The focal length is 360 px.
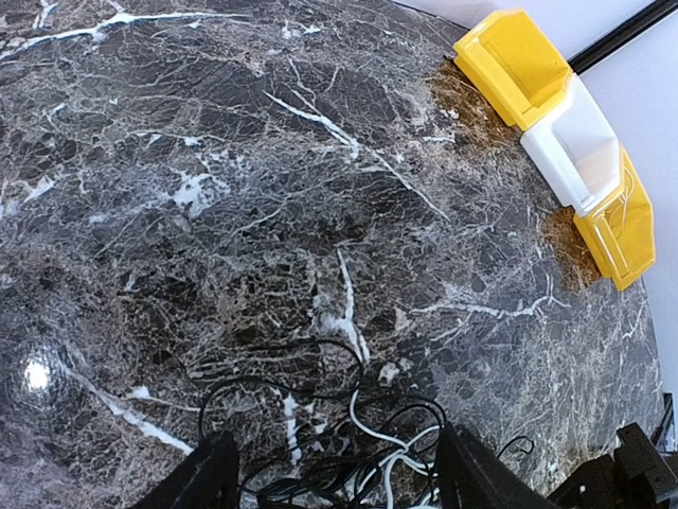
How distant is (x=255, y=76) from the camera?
23.7cm

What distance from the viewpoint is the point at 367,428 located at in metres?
0.198

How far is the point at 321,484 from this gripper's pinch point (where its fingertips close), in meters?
0.113

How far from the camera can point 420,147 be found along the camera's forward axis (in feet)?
0.946

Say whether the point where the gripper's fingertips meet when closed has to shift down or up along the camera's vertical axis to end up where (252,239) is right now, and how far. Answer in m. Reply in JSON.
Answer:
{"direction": "up", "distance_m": 0.064}

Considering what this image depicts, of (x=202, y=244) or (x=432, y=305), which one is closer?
(x=202, y=244)

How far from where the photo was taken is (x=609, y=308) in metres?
0.388

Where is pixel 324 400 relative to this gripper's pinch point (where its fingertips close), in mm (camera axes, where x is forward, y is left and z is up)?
(102, 6, -27)

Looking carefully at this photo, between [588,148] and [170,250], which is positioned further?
[588,148]

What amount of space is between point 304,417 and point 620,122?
791mm

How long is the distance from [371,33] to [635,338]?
0.567 meters

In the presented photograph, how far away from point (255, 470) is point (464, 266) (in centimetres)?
20.7

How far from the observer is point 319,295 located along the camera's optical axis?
21.2cm

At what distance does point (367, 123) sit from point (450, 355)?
18.4cm

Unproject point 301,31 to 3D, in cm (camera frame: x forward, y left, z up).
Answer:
(27.2, 2.5, 19.4)

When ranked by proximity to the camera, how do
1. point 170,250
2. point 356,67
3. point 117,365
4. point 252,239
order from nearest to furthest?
point 117,365 < point 170,250 < point 252,239 < point 356,67

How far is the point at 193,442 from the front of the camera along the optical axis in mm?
158

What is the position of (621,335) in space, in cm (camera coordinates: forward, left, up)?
(39.2, -41.2, -11.2)

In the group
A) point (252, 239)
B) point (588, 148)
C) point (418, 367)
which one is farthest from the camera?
point (588, 148)

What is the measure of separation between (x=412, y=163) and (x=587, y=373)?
30.7 centimetres

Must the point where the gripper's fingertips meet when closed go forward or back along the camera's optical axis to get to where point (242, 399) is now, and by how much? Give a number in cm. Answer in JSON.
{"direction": "forward", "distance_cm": 8.3}

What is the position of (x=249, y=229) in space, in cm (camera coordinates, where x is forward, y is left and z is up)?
(20.4, 4.6, 1.5)

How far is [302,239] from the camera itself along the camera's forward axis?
0.217 metres

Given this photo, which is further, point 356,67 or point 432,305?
point 356,67

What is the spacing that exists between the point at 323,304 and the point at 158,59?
0.655 feet

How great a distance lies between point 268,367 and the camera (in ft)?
0.613

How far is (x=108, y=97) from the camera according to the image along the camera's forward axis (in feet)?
0.606
